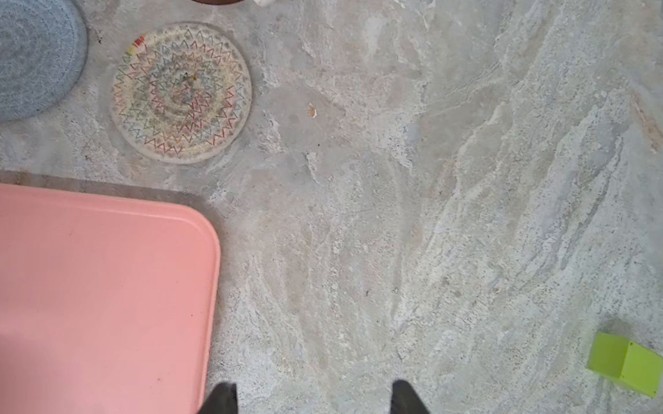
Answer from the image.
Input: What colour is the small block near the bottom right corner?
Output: Bright lime green
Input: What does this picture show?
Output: A view from above of a grey, stone-patterned surface with a pink tray-like object, two round mats, a bright green block and part of a brown object at the top edge, with two dark gripper tips at the bottom.
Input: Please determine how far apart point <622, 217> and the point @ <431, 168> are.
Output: 0.178 meters
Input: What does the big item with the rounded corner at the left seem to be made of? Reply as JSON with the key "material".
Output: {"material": "plastic"}
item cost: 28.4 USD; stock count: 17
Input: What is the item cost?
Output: The item cost is 28.4 USD.
